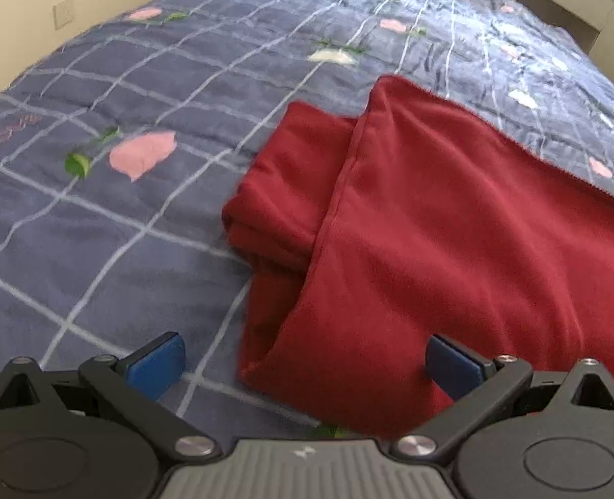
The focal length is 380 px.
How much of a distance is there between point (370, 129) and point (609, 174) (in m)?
0.36

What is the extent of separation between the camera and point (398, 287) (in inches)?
6.72

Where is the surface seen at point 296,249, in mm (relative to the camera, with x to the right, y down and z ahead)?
(-5, 0, 174)

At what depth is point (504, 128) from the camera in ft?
1.22

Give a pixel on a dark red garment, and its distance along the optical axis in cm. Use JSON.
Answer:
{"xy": [480, 238], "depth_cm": 20.7}

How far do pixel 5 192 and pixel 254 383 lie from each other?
0.20 metres

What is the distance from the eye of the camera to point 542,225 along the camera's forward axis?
0.796 feet

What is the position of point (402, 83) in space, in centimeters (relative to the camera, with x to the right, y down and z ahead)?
(7.7, -13.4, 27.9)

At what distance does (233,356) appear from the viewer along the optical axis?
16.1 cm

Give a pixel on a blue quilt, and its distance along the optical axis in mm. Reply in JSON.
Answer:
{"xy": [47, 223], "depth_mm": 181}

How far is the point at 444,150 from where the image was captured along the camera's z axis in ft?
0.80

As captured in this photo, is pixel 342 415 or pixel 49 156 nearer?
pixel 342 415

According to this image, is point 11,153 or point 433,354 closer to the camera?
point 433,354

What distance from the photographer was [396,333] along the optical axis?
0.16m

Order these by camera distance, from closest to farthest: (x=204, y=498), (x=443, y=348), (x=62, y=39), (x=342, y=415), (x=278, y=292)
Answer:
(x=204, y=498), (x=443, y=348), (x=342, y=415), (x=278, y=292), (x=62, y=39)

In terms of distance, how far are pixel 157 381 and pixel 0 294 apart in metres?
0.12

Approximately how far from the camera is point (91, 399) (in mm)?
82

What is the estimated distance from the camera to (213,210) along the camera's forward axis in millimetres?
210

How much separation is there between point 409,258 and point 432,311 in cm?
3.0
